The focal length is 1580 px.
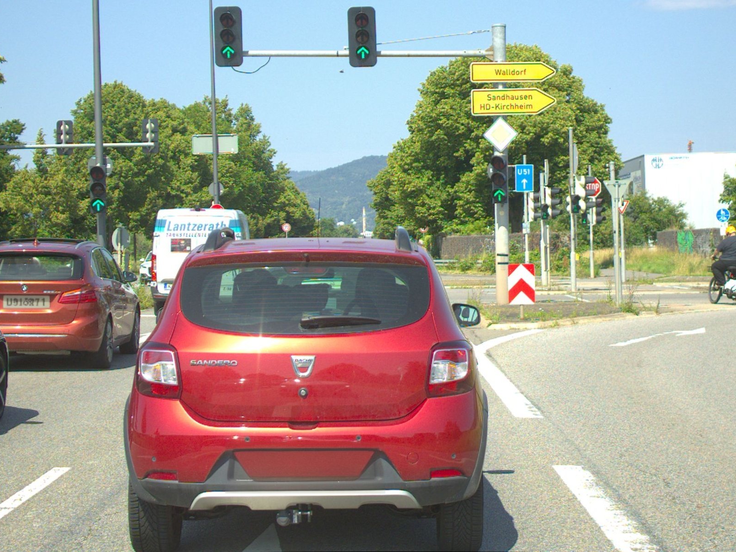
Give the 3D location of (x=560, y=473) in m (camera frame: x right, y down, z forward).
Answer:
(1.27, 1.30, 10.44)

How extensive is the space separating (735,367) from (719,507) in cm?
1046

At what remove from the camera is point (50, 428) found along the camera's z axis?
13.2 m

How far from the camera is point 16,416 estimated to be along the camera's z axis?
14004 millimetres

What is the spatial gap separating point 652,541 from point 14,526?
3.42 meters

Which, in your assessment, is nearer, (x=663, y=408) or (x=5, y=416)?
(x=5, y=416)

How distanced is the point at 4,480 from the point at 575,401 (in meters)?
6.67

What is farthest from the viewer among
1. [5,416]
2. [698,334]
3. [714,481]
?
[698,334]

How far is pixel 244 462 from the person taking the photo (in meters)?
7.13

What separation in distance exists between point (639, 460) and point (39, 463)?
4.21 m

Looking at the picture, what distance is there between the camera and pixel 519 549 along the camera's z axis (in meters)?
7.97

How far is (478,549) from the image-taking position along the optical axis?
24.4 ft

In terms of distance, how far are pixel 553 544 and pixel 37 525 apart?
279cm

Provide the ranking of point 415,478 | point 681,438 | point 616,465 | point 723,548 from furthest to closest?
point 681,438 → point 616,465 → point 723,548 → point 415,478

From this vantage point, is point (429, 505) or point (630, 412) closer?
point (429, 505)

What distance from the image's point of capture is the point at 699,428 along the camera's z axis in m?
13.0

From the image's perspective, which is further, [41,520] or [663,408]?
[663,408]

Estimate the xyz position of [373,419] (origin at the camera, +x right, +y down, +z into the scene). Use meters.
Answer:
(0.02, 0.64, 7.07)

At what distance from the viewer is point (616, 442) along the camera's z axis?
1208 centimetres

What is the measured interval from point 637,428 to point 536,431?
42.2 inches

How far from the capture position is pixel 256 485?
22.6ft

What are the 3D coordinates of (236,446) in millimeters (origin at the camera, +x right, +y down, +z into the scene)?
(-592, 758, 7076)

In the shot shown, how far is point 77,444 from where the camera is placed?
12.2 meters
